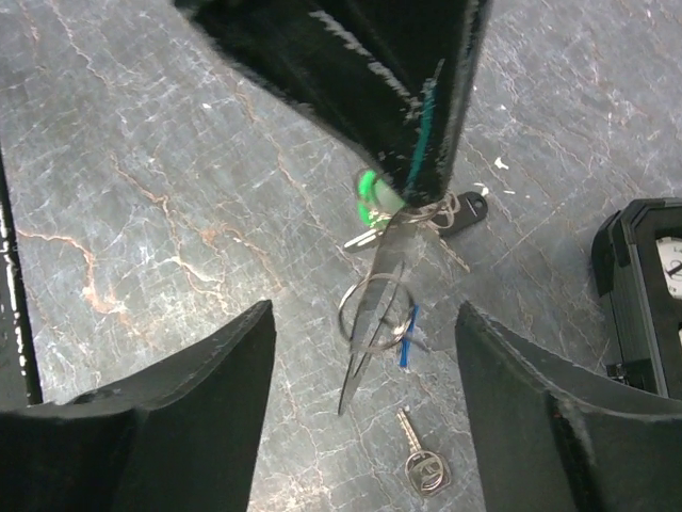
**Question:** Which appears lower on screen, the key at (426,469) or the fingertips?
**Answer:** the key at (426,469)

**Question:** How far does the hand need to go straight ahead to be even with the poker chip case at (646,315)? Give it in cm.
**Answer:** 4.8

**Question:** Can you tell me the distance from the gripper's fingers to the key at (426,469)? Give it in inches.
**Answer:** 7.0

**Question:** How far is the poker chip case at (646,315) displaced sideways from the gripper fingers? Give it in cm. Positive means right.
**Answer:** 14.8

